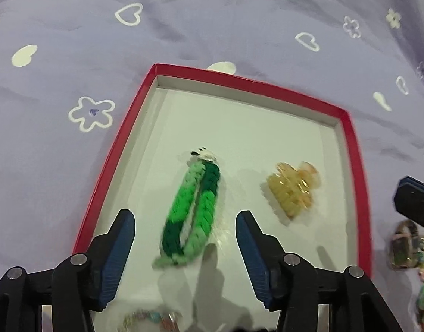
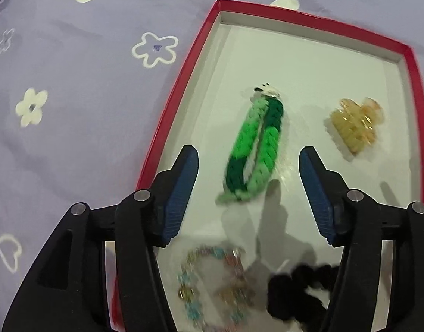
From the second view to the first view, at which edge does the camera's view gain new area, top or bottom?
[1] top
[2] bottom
1
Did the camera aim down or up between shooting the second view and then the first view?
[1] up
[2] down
1
